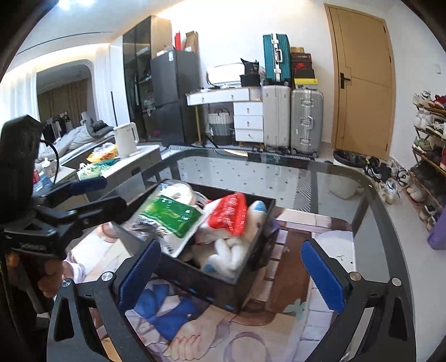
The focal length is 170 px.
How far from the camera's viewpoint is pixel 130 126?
0.952 meters

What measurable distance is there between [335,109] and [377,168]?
936 millimetres

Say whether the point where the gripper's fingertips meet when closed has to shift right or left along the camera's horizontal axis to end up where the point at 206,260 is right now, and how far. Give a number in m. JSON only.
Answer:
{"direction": "left", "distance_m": 0.028}

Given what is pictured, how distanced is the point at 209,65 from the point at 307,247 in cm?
265.5

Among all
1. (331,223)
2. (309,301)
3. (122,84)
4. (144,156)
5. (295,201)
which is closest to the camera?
(309,301)

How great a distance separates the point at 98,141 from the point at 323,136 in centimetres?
269.7

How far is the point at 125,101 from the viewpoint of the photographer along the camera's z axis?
2.316 m

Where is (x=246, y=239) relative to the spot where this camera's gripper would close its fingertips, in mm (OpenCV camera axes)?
(14, 9, 37)

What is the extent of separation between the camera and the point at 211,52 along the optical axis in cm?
181.9

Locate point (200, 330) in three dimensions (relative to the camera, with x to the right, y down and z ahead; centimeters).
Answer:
(-3.1, 14.0, 13.1)

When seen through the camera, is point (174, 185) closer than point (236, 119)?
Yes

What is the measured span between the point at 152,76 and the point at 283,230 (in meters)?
2.675

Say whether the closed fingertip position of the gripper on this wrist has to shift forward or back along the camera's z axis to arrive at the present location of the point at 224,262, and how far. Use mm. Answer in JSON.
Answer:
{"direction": "forward", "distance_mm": 26}

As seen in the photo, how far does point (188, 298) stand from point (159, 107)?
8.558ft

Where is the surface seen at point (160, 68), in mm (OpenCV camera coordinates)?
(-979, -1734, 1750)

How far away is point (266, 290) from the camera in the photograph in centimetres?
17.0

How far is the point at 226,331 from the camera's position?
130 mm

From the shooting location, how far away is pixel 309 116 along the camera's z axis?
147.5 centimetres

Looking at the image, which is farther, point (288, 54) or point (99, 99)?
point (99, 99)

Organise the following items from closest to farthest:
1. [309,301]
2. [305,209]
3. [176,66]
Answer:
[309,301]
[305,209]
[176,66]

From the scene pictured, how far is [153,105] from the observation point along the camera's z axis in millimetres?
2207

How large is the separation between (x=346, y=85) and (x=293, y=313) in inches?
92.95

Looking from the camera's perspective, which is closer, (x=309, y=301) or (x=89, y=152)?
(x=309, y=301)

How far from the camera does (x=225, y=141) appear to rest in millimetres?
2101

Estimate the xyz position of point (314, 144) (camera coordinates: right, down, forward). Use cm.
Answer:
(87.0, -52.0, 160.5)

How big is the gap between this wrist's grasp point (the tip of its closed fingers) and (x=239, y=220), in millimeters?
32

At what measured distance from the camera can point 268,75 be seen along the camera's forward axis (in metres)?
1.470
